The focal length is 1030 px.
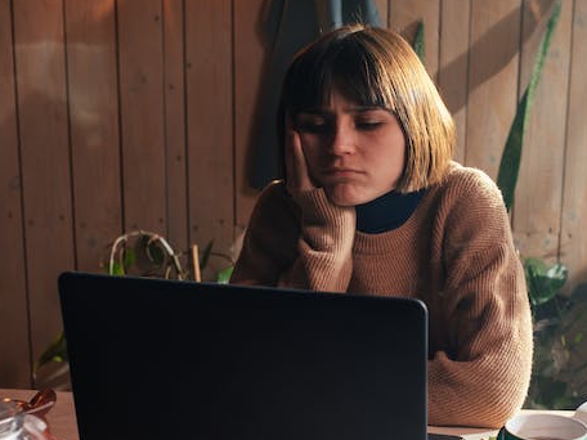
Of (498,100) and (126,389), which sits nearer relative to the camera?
(126,389)

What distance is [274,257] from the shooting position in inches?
70.3

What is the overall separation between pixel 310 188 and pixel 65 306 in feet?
1.79

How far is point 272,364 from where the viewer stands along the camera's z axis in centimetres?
108

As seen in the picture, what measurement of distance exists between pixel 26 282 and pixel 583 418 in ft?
7.27

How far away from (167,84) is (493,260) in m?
1.70

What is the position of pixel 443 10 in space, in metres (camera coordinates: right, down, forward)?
(0.42, -0.58, 2.87)

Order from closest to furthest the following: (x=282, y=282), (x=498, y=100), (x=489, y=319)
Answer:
1. (x=489, y=319)
2. (x=282, y=282)
3. (x=498, y=100)

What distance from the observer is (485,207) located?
1.58 metres

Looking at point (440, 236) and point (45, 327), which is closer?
point (440, 236)

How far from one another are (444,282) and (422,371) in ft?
1.98

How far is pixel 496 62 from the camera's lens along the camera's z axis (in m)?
2.87

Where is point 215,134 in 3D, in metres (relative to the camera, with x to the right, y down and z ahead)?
(-0.22, -0.25, 3.03)

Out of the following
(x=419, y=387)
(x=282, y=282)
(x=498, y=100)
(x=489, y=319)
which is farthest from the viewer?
(x=498, y=100)

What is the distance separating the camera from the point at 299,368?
1.07 metres

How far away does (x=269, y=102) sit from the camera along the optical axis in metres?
2.95

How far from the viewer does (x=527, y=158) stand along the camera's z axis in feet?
9.50

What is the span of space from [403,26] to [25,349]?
151 centimetres

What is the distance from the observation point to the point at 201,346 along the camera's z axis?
111 centimetres

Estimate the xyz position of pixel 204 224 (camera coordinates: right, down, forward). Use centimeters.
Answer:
(-26, 1, 308)

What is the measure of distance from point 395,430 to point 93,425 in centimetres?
37

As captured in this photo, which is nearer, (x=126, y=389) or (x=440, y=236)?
(x=126, y=389)

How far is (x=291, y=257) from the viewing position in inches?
69.9
